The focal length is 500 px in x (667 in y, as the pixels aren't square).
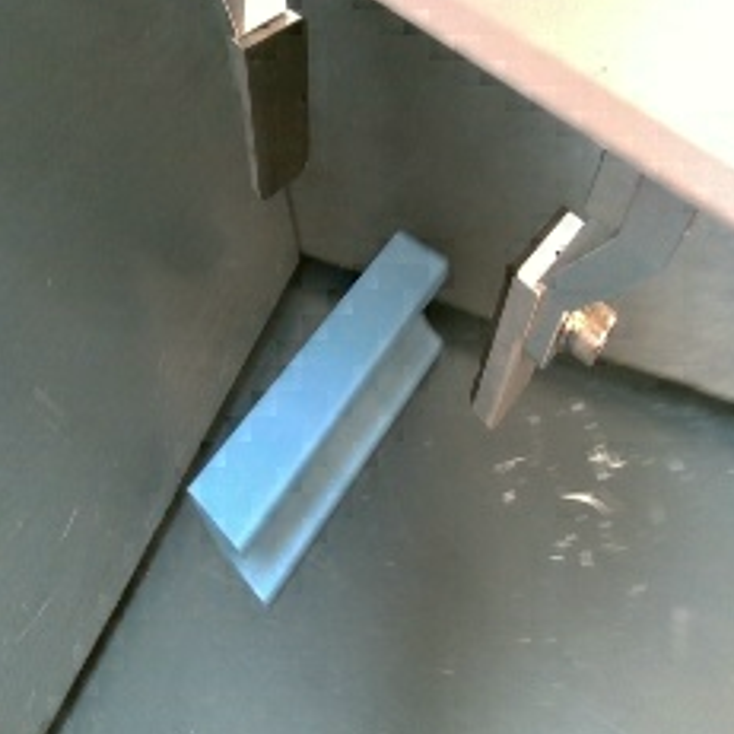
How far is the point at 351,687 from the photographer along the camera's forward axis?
0.485ft

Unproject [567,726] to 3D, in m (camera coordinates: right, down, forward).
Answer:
(0.056, 0.076, 0.141)

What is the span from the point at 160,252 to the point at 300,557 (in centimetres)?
9.7

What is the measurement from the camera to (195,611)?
0.16 m

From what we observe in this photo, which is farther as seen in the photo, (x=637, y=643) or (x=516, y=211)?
(x=516, y=211)

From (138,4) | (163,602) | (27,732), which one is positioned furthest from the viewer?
(138,4)

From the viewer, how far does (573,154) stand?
0.19 m

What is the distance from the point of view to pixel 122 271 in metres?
0.17

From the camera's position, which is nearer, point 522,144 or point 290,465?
point 290,465

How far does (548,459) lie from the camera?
0.18 metres

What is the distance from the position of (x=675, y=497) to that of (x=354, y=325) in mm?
117

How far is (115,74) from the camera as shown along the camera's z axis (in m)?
0.18

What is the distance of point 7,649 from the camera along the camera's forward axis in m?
0.13

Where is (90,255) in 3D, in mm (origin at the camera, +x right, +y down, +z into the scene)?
(-93, -28, 163)

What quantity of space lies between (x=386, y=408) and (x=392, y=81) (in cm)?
10.2

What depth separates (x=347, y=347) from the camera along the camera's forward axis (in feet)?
0.53

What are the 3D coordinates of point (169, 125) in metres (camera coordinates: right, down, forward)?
(-0.076, -0.070, 0.188)

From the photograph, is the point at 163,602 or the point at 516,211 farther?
the point at 516,211

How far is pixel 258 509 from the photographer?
0.14 meters

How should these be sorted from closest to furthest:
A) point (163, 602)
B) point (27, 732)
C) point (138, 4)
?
point (27, 732) → point (163, 602) → point (138, 4)

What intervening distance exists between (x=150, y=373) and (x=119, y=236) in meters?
0.04

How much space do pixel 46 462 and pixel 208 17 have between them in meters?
0.15

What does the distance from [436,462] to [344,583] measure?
0.05m
